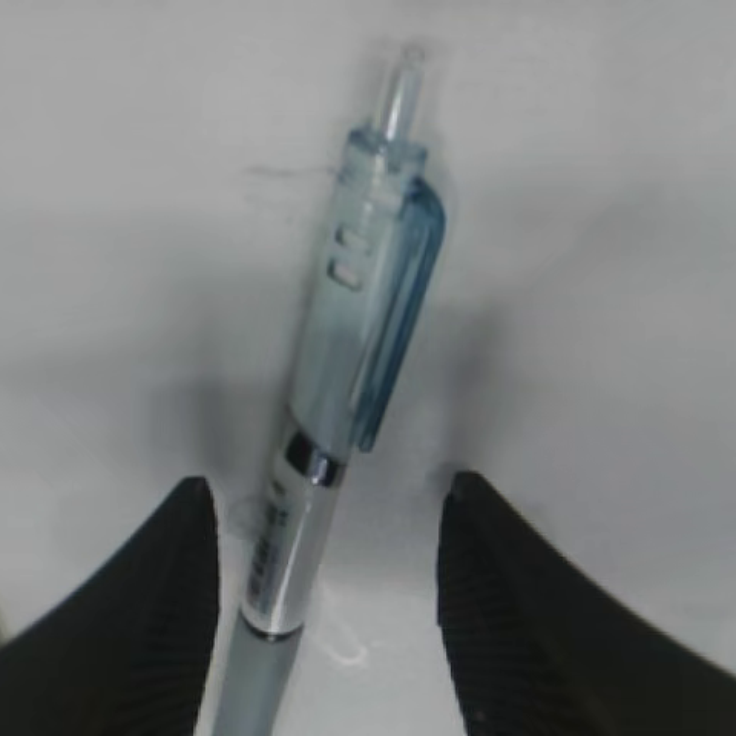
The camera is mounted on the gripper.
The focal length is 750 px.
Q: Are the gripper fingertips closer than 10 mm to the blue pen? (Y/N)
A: N
